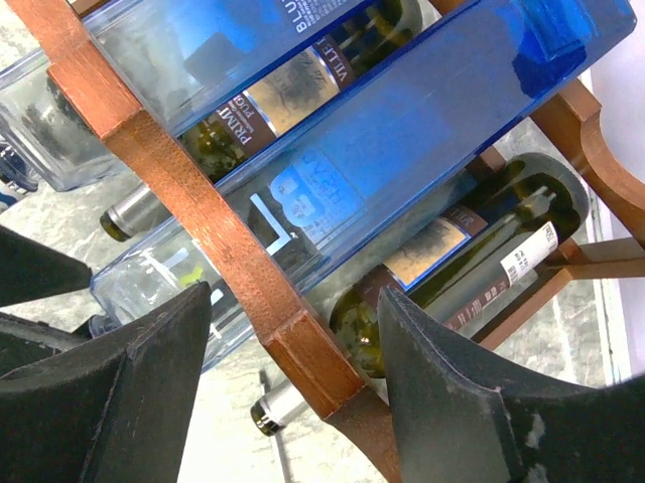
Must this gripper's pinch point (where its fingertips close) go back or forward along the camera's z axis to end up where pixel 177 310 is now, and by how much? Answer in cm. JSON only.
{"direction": "back", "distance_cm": 3.4}

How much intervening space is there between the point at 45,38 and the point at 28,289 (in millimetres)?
155

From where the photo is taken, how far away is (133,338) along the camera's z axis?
0.09 metres

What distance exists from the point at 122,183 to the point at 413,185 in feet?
0.94

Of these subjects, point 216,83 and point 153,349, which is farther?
point 216,83

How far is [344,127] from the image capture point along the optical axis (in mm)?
182

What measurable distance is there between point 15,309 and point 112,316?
0.787 feet

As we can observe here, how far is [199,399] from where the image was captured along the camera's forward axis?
1.177 feet

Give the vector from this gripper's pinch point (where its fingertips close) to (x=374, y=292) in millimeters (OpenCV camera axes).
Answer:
(46, 17, 157)

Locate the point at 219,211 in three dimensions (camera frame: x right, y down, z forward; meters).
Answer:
(-0.031, -0.009, 0.128)

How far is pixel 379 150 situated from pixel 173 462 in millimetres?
135

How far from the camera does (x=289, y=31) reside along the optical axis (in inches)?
8.09

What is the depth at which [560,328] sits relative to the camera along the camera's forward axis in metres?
0.39

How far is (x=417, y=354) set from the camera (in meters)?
0.09

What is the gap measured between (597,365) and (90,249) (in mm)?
455

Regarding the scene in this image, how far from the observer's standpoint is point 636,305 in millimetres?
423

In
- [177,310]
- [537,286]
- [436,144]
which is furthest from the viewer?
[537,286]

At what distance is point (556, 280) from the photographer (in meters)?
0.36

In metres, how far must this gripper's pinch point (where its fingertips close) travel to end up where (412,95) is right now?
0.10

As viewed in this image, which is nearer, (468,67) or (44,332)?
(44,332)

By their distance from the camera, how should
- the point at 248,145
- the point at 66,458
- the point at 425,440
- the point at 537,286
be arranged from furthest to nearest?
the point at 537,286 → the point at 248,145 → the point at 425,440 → the point at 66,458

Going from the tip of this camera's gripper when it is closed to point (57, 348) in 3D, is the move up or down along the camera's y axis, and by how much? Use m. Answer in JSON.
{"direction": "down", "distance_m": 0.024}

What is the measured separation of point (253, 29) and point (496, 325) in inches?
10.94

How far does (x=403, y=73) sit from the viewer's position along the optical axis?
191mm

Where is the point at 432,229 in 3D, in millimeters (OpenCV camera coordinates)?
(79, -8, 318)

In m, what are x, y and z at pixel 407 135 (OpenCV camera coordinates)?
(0.036, -0.045, 0.188)
